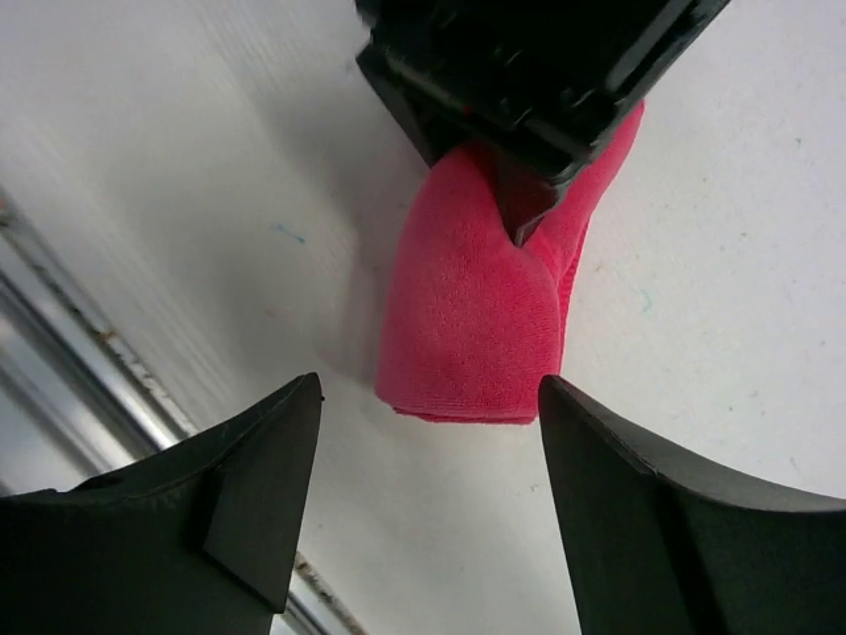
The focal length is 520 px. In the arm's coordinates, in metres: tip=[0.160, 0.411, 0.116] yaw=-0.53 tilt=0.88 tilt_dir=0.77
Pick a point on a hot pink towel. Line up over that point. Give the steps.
Hot pink towel: pixel (473, 324)
Where the gripper would land: (383, 365)
Gap right in the picture ≈ 0.030 m
Gap up in the picture ≈ 0.016 m
Picture right, in the arm's axes = (cos(yaw), sin(yaw)) = (cos(-0.53), sin(-0.53)) = (0.863, -0.506)
Picture up, in the arm's axes = (-sin(yaw), cos(yaw)) = (0.506, 0.863)
Move = gap right · picture right + gap up · picture up = 0.030 · (0.863, -0.506) + 0.016 · (0.506, 0.863) = (0.034, -0.001) m
Target = tip + move = (0.160, 0.411) + (0.034, -0.001) = (0.194, 0.410) m
Distance to move = √(0.034² + (-0.001)²) = 0.034 m
Lined up to begin with (within 0.02 m)? 0.034 ≥ 0.02, so no
